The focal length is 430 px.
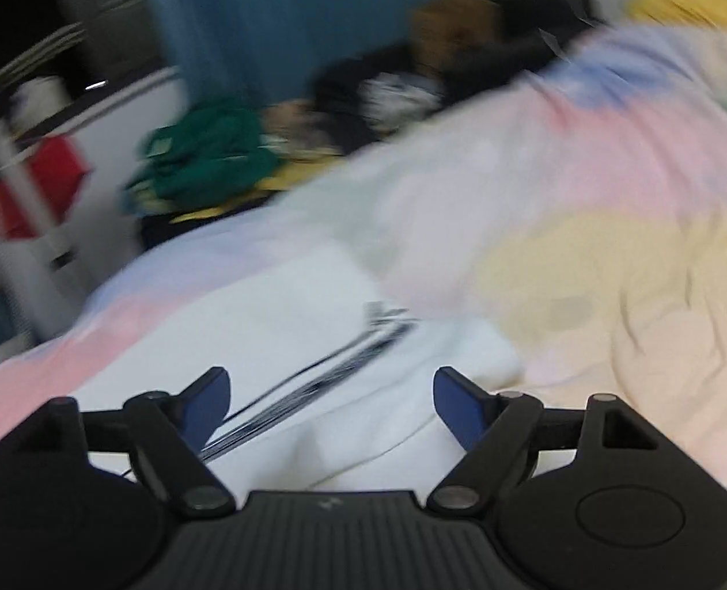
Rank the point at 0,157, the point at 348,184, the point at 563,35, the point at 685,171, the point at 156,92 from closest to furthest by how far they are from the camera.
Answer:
the point at 685,171 → the point at 348,184 → the point at 0,157 → the point at 563,35 → the point at 156,92

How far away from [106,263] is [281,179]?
0.935m

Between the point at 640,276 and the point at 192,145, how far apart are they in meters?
1.221

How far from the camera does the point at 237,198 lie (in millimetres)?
1137

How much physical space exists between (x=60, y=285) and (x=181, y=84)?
3.023ft

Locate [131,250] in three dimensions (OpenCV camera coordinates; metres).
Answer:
(-0.937, -0.177, 1.547)

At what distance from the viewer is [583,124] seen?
0.460m

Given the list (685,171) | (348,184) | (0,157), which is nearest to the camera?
(685,171)

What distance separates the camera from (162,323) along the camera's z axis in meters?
0.374

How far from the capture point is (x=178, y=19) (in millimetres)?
1178

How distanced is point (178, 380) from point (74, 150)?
3.832 feet

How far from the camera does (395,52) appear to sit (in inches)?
61.24

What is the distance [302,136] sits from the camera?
1.282 m

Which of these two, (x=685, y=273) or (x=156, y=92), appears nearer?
(x=685, y=273)

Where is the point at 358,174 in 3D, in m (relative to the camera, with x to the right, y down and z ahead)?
(-0.006, -0.146, 0.508)

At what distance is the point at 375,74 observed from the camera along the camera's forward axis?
1375 mm

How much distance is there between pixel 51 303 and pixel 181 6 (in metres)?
1.231

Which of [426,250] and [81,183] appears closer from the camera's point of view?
[426,250]

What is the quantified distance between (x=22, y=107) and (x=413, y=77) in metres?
1.888

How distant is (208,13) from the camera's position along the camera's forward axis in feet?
4.077

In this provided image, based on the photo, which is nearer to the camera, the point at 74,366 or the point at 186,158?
the point at 74,366

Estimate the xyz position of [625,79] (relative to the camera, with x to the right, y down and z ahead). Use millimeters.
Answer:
(421, -334, 522)

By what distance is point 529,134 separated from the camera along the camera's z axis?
18.64 inches
